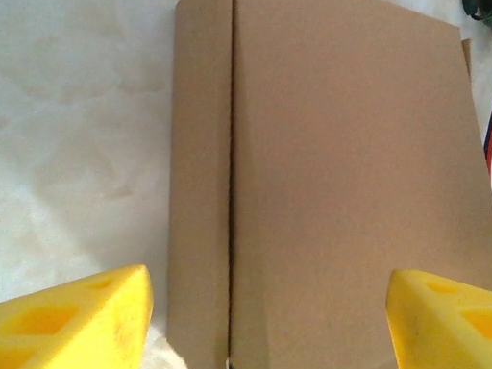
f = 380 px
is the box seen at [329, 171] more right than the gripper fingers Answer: Yep
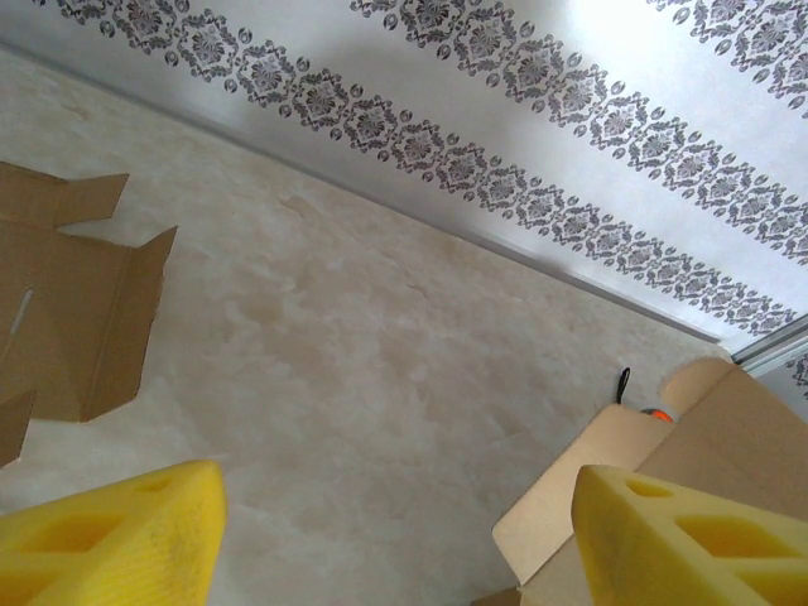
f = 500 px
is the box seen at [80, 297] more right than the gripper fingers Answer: Nope
